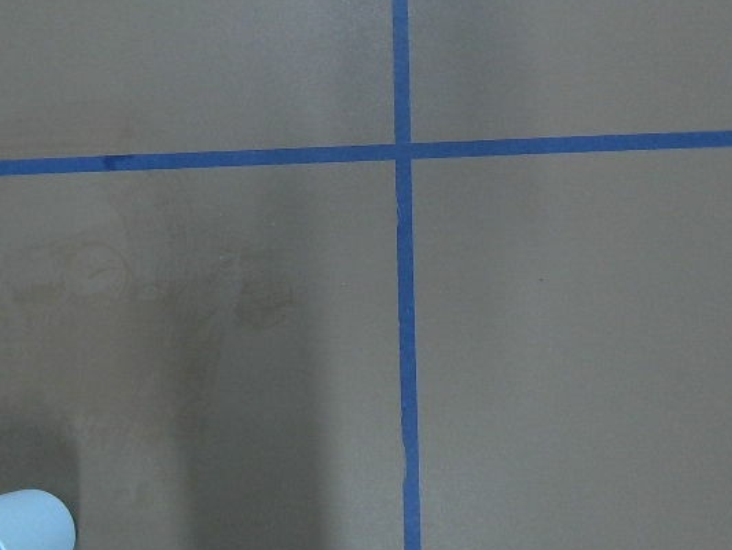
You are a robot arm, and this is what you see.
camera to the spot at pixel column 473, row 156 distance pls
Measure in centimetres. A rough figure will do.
40
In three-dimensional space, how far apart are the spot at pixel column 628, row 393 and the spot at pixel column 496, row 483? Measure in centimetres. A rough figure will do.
10
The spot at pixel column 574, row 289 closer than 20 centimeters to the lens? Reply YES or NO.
NO.
